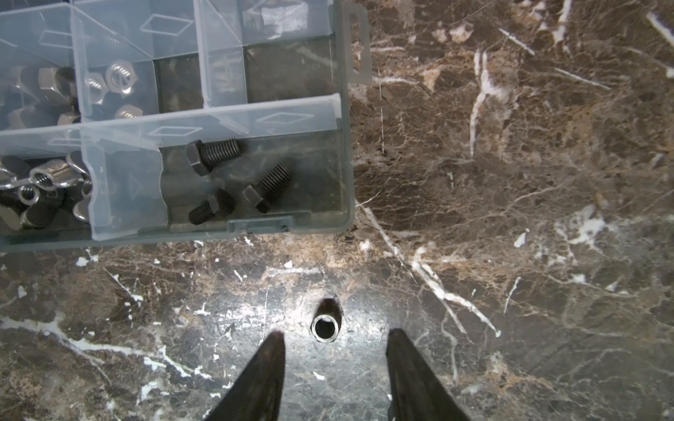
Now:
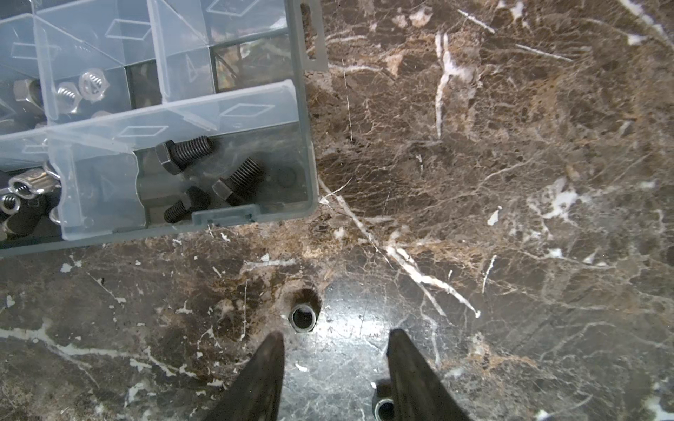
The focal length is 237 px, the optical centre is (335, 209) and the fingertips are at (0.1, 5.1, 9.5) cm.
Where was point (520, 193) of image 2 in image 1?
[548, 217]
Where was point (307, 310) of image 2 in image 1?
[329, 320]
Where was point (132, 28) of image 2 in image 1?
[168, 23]
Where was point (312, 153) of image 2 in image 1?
[353, 168]
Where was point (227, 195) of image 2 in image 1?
[257, 201]
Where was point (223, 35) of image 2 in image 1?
[258, 35]
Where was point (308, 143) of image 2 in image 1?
[349, 158]
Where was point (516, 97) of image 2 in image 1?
[551, 121]
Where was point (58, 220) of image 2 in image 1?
[84, 218]
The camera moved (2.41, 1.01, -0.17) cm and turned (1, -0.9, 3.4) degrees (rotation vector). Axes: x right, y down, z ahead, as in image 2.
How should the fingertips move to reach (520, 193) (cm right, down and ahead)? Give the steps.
Same point in image 1: (548, 217)
Lens distortion: small
Corrected for the turn = (548, 217) rotated by (-1, 0.9, -3.4) degrees = (555, 208)
Parallax in x = 555 - 520 = 35 px
Pixels from centre = 555 - 335 = 220 px
Depth = (focal length * move right - pixels from centre * move ahead) / parallax = (237 * 2.41 - 220 * (-0.17)) / 35 = (571.17 - (-37.4)) / 35 = 608.57 / 35 = 17.4 cm
Right of the camera ≈ 13.6 cm
Down from the camera ≈ -1.0 cm
Offset = (right, down, depth) - fingertips = (13.6, -1.0, 17.4) - (0.1, 5.1, 9.5) = (13.5, -6.1, 7.9) cm
Would closing now pinch that exact spot? no
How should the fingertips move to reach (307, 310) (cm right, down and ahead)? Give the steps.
Same point in image 1: (329, 320)
Lens distortion: small
Corrected for the turn = (329, 320) rotated by (-1, 0.9, -3.4) degrees = (339, 325)
Parallax in x = 339 - 307 = 32 px
Pixels from centre = 339 - 335 = 4 px
Depth = (focal length * move right - pixels from centre * move ahead) / parallax = (237 * 2.41 - 4 * (-0.17)) / 32 = (571.17 - (-0.68)) / 32 = 571.85 / 32 = 17.9 cm
Right of the camera ≈ -2.1 cm
Down from the camera ≈ 7.2 cm
Offset = (right, down, depth) - fingertips = (-2.1, 7.2, 17.9) - (0.1, 5.1, 9.5) = (-2.2, 2.1, 8.4) cm
Would closing now pinch that exact spot? no
